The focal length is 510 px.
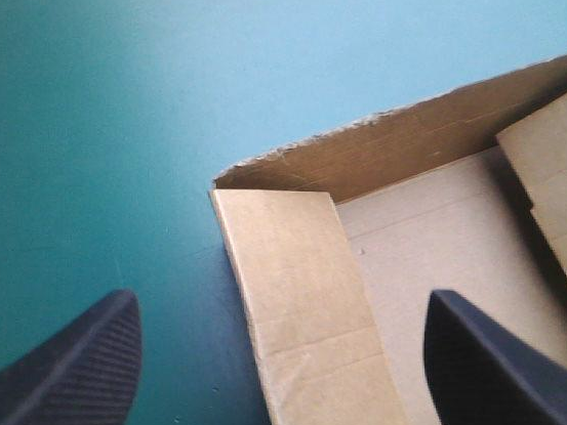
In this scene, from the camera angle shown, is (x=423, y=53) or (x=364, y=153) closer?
(x=364, y=153)

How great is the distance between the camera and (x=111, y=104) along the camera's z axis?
0.416 metres

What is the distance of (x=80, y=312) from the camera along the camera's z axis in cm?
36.0

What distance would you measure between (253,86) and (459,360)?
35.5 cm

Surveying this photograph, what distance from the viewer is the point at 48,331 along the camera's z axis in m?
0.356

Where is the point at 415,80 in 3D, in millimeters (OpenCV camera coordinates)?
(112, -112, 426)

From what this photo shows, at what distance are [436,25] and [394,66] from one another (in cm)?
5.8

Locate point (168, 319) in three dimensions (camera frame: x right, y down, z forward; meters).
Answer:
(-0.080, 0.075, 0.360)

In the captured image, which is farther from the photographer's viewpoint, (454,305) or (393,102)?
(393,102)

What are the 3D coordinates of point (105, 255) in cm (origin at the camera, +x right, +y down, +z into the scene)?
(-13.1, 3.1, 37.4)

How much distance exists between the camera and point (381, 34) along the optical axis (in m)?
0.441

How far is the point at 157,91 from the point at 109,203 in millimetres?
103

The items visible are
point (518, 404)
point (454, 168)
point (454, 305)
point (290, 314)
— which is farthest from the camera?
point (454, 168)

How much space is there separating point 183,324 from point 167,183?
0.356 feet

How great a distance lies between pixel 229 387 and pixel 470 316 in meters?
0.271

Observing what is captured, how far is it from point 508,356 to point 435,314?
26mm

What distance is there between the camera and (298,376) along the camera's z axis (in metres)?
0.257

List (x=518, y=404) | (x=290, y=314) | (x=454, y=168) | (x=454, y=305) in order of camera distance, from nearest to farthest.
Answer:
(x=518, y=404) < (x=454, y=305) < (x=290, y=314) < (x=454, y=168)

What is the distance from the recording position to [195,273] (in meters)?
0.370

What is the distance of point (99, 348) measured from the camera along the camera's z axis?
0.097 meters

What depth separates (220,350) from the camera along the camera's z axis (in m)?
0.353

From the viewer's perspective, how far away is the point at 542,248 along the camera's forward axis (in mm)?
378

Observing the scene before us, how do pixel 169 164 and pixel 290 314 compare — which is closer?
pixel 290 314
